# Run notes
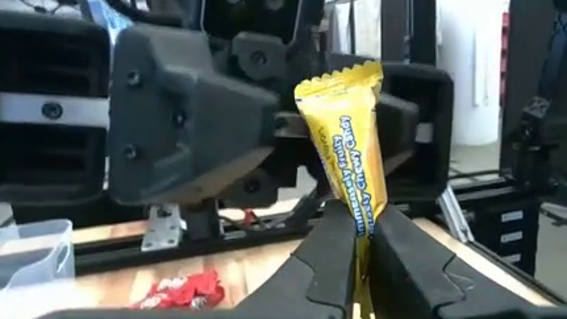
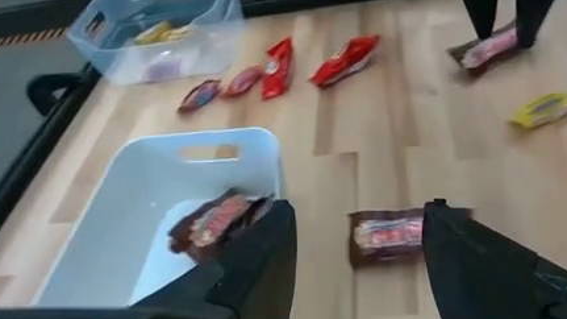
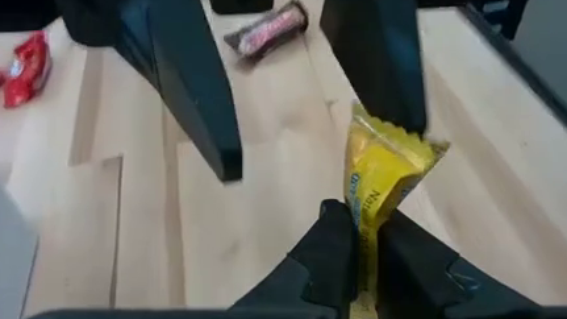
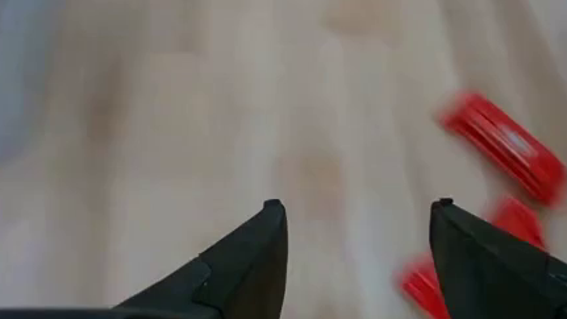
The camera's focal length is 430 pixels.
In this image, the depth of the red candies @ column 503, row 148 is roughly 10 in.
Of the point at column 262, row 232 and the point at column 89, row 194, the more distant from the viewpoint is the point at column 89, row 194.
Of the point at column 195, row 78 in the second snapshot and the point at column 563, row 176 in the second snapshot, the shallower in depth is the point at column 563, row 176 in the second snapshot.
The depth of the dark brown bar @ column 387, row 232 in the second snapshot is 12 in.
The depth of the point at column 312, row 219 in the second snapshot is 14 in.
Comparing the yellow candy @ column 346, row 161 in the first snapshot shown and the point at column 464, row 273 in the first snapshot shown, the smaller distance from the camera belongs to the point at column 464, row 273 in the first snapshot shown.
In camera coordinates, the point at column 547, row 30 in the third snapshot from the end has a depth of 17 in.
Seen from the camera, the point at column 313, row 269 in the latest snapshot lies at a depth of 10 in.
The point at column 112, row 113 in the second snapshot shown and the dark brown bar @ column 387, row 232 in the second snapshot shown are 15 in apart.
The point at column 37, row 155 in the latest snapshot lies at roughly 11 in from the camera.
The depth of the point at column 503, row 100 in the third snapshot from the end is 15 in.
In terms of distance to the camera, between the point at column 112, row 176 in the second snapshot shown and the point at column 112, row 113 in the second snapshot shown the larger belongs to the point at column 112, row 113 in the second snapshot shown.
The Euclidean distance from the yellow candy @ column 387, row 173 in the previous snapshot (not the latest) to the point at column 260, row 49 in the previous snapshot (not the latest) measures 14 in.
